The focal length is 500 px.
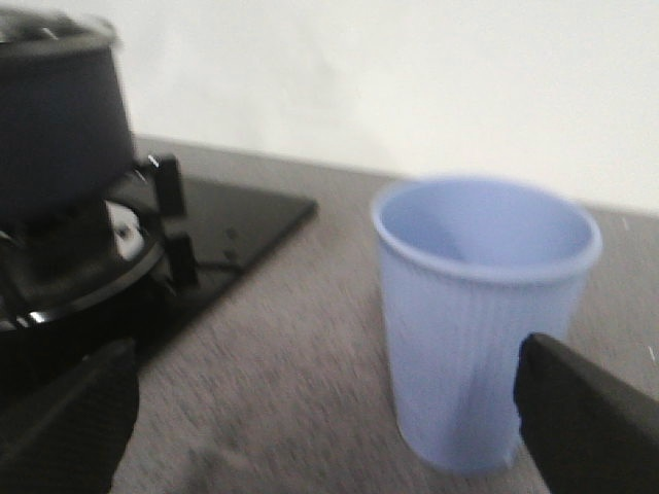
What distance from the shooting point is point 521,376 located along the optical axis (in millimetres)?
114

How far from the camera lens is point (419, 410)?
212 millimetres

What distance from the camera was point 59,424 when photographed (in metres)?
0.082

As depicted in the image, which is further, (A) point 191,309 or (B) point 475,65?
(B) point 475,65

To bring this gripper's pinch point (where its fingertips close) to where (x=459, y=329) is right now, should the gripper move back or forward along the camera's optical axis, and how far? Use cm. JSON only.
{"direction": "forward", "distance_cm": 6.7}

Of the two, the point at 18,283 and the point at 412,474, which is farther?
the point at 18,283

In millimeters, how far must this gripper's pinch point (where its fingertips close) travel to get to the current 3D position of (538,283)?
89

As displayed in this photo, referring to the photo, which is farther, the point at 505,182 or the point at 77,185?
the point at 77,185

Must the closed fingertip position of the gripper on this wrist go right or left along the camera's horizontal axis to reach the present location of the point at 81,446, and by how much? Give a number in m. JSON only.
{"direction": "left", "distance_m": 0.045}

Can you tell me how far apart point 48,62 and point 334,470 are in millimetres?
247

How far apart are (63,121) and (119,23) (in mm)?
365

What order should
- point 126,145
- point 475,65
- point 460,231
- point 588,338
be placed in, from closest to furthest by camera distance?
point 460,231
point 588,338
point 126,145
point 475,65

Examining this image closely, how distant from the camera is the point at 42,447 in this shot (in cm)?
7.8

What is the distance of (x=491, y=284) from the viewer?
0.554 ft

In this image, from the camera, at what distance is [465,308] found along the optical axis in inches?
7.01

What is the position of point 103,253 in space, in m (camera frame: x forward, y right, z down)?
(0.348, -0.158, 0.012)

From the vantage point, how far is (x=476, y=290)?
0.569 feet

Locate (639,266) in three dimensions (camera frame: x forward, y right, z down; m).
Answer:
(0.365, 0.220, 0.021)

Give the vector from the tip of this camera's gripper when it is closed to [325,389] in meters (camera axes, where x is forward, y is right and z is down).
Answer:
(0.143, -0.004, 0.047)

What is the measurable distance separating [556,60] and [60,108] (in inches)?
14.60

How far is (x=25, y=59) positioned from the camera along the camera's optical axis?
254 millimetres

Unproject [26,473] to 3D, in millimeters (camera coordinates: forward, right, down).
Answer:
(73, -44, 34)

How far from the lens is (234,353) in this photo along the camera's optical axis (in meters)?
0.284

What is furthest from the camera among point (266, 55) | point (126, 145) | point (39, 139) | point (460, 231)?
point (266, 55)

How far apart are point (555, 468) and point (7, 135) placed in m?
0.280

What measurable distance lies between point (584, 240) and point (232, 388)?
0.180m

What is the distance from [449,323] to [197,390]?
0.471 ft
